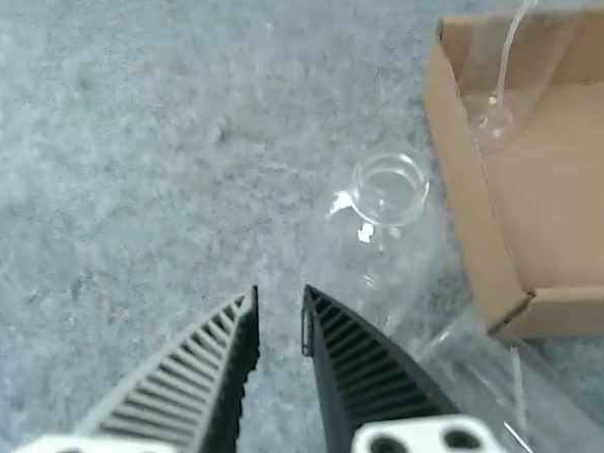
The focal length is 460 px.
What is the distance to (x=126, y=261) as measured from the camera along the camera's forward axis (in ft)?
0.88

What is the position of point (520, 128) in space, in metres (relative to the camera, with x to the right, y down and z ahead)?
(0.136, -0.061, 0.287)

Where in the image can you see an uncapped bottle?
(389,197)

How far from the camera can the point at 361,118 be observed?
1.026 feet

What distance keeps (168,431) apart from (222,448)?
1.4 centimetres

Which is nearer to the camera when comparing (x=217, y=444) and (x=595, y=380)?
(x=217, y=444)

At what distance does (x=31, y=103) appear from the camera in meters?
0.33

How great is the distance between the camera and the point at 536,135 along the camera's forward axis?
0.939 ft

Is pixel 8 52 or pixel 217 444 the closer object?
pixel 217 444

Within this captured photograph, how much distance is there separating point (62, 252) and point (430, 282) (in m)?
0.21

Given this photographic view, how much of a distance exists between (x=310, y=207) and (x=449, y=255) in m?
0.08

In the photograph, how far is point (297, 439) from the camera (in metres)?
0.21

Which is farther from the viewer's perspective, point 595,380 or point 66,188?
point 66,188

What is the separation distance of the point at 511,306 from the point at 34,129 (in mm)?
319

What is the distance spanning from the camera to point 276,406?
224mm

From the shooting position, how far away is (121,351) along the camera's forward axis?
0.24 metres

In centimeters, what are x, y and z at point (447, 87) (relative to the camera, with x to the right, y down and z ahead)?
(8.2, -7.9, 26.1)

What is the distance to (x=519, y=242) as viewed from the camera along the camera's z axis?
252 mm
